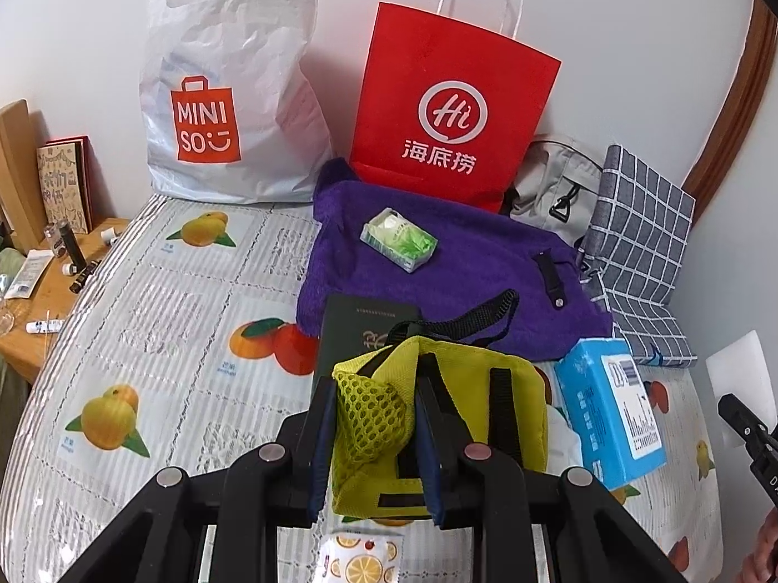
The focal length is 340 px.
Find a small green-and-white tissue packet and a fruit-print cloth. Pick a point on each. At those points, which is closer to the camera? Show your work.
Small green-and-white tissue packet: pixel (399, 244), depth ≈ 38.0 cm
Fruit-print cloth: pixel (166, 304), depth ≈ 29.8 cm
Depths: 29.8 < 38.0
Closer to the camera: fruit-print cloth
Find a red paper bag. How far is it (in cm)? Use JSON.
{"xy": [450, 98], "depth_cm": 34.9}
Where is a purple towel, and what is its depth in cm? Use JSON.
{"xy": [434, 270], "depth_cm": 39.6}
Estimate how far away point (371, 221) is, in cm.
38.7
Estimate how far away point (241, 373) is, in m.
0.275
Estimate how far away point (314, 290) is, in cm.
28.9
